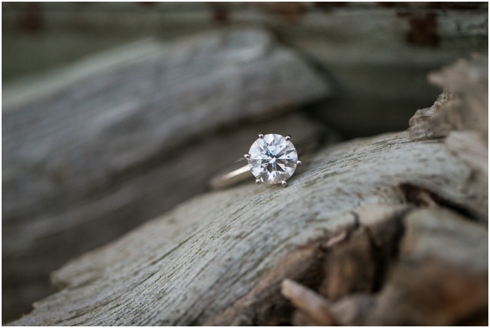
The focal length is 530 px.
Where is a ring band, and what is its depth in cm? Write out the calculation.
Location: (245, 170)
Edge pixels: (209, 185), (322, 136)
Apparent span = √((322 - 209)² + (185 - 136)²) = 123 px
True span ≈ 1.9 cm
Depth = focal length · true span / apparent span = 530 · 1.9 / 123 = 8.2 cm
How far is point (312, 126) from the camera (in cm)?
9.2
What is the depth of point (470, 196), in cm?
5.0
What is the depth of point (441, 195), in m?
0.050
